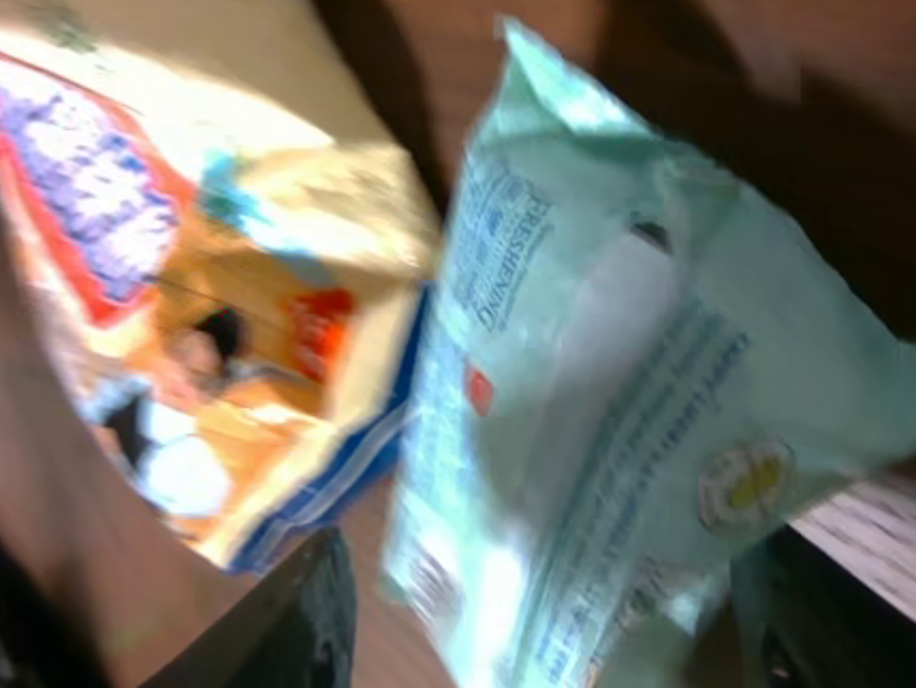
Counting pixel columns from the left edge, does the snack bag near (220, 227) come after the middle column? no
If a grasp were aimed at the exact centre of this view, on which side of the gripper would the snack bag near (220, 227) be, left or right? left
